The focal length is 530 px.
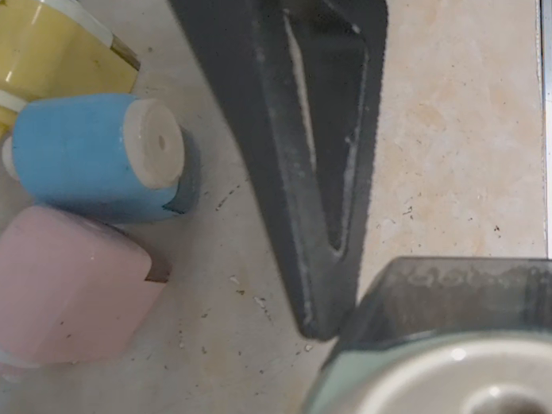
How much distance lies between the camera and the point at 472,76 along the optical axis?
361mm

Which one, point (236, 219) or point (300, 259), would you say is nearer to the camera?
point (300, 259)

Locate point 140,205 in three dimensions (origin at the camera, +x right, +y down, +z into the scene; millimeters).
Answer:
(-71, -1, 368)

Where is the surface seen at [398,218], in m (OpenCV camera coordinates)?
(0.081, 0.009, 0.359)

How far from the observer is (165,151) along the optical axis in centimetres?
35.1

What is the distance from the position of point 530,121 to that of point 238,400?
256 mm

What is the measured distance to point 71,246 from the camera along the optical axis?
1.092 ft

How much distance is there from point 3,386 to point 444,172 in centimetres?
29.6

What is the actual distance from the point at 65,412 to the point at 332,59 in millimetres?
340

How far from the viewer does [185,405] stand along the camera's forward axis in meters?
0.378

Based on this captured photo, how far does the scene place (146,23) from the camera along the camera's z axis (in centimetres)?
43.9

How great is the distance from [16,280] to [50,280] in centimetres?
1.6

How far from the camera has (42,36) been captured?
361 mm

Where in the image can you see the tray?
(496,290)

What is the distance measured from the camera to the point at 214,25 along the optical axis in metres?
0.087

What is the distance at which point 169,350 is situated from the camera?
0.388 m

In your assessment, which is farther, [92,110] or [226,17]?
[92,110]

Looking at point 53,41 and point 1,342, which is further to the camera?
point 53,41
